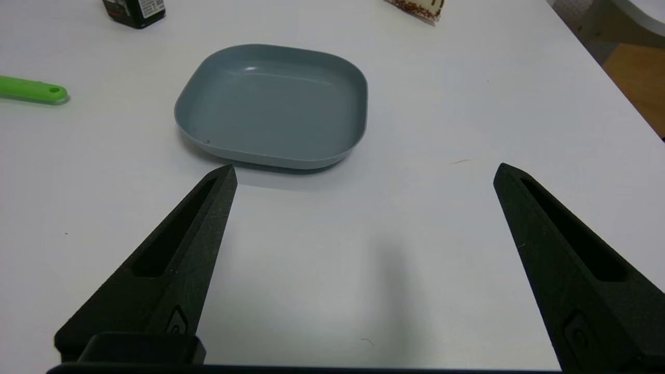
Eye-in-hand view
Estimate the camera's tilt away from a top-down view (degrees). 40
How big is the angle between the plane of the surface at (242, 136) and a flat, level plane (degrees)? 2
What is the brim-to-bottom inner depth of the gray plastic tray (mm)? 18
